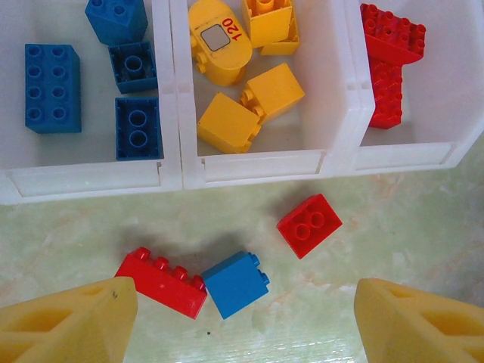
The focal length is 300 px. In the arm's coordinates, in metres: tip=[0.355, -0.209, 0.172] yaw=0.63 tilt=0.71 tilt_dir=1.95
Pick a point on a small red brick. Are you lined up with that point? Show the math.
Small red brick: pixel (308, 224)
Going straight down, the gripper lands at: (206, 249)
Error right in the picture ~ 0.081 m
Error up in the picture ~ 0.021 m
Picture right, in the arm's axes = (cos(yaw), sin(yaw)) = (cos(0.63), sin(0.63)) = (0.808, 0.589)
Picture up, in the arm's axes = (-sin(yaw), cos(yaw)) = (-0.589, 0.808)
Move = error right * picture right + error up * picture up = 0.081 * (0.808, 0.589) + 0.021 * (-0.589, 0.808) = (0.053, 0.065) m
Target = tip + move = (0.355, -0.209) + (0.053, 0.065) = (0.408, -0.144) m
Distance to move = sqrt(0.053**2 + 0.065**2) = 0.084 m
Lined up (within 0.02 m)? 0.084 >= 0.02, so no
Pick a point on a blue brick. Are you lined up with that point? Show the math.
Blue brick: pixel (237, 284)
Going straight down, the gripper lands at: (206, 249)
Error right in the picture ~ 0.020 m
Error up in the picture ~ -0.023 m
Picture right, in the arm's axes = (cos(yaw), sin(yaw)) = (cos(0.63), sin(0.63)) = (0.808, 0.589)
Picture up, in the arm's axes = (-sin(yaw), cos(yaw)) = (-0.589, 0.808)
Move = error right * picture right + error up * picture up = 0.020 * (0.808, 0.589) + (-0.023) * (-0.589, 0.808) = (0.030, -0.007) m
Target = tip + move = (0.355, -0.209) + (0.030, -0.007) = (0.385, -0.216) m
Distance to move = sqrt(0.030**2 + (-0.007)**2) = 0.031 m
Lined up (within 0.02 m)? 0.031 >= 0.02, so no
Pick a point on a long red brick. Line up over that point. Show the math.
Long red brick: pixel (161, 282)
Going straight down, the gripper lands at: (206, 249)
Error right in the picture ~ -0.033 m
Error up in the picture ~ -0.022 m
Picture right, in the arm's axes = (cos(yaw), sin(yaw)) = (cos(0.63), sin(0.63)) = (0.808, 0.589)
Picture up, in the arm's axes = (-sin(yaw), cos(yaw)) = (-0.589, 0.808)
Move = error right * picture right + error up * picture up = -0.033 * (0.808, 0.589) + (-0.022) * (-0.589, 0.808) = (-0.014, -0.037) m
Target = tip + move = (0.355, -0.209) + (-0.014, -0.037) = (0.341, -0.246) m
Distance to move = sqrt((-0.014)**2 + (-0.037)**2) = 0.040 m
Lined up to begin with (within 0.02 m)? 0.040 >= 0.02, so no
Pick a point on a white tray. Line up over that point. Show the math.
White tray: pixel (257, 165)
Going straight down, the gripper lands at: (206, 249)
Error right in the picture ~ 0.032 m
Error up in the picture ~ 0.062 m
Picture right, in the arm's axes = (cos(yaw), sin(yaw)) = (cos(0.63), sin(0.63)) = (0.808, 0.589)
Picture up, in the arm's axes = (-sin(yaw), cos(yaw)) = (-0.589, 0.808)
Move = error right * picture right + error up * picture up = 0.032 * (0.808, 0.589) + 0.062 * (-0.589, 0.808) = (-0.011, 0.069) m
Target = tip + move = (0.355, -0.209) + (-0.011, 0.069) = (0.344, -0.140) m
Distance to move = sqrt((-0.011)**2 + 0.069**2) = 0.070 m
Lined up to begin with (within 0.02 m)? 0.070 >= 0.02, so no
